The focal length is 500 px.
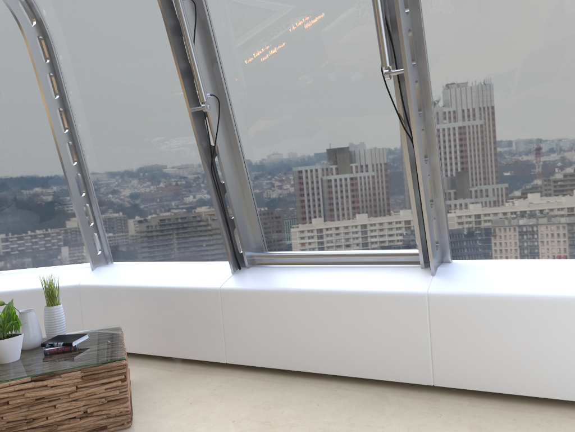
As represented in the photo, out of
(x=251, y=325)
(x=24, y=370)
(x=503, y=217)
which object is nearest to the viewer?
(x=24, y=370)

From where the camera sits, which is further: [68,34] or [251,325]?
[68,34]

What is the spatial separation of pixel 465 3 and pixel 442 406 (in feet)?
7.62

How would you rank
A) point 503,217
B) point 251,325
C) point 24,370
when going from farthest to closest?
1. point 251,325
2. point 503,217
3. point 24,370

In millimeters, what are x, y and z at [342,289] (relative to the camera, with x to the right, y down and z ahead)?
(366, 486, 3299)

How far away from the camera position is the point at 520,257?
10.6 ft

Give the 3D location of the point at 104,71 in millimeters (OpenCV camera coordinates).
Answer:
(-1521, -1199, 4130)

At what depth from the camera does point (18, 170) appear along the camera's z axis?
4.61m

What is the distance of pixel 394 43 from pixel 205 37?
1414 millimetres

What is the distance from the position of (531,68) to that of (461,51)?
1.30ft

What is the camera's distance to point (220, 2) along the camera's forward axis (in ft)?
11.4

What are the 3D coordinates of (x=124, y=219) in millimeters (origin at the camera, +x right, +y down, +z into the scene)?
(-1532, 34, 4677)

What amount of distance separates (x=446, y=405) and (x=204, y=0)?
3077mm

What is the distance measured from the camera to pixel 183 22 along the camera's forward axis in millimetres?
3311

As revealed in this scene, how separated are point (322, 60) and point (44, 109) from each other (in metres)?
2.66

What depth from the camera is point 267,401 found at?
315 cm

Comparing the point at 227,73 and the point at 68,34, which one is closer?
the point at 227,73

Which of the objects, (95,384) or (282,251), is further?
(282,251)

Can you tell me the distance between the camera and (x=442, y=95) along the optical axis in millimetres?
3082

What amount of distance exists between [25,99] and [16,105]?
0.10 meters

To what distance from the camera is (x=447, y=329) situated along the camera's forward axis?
2987mm

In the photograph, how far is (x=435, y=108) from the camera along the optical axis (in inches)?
123

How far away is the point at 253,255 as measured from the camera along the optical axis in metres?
3.96
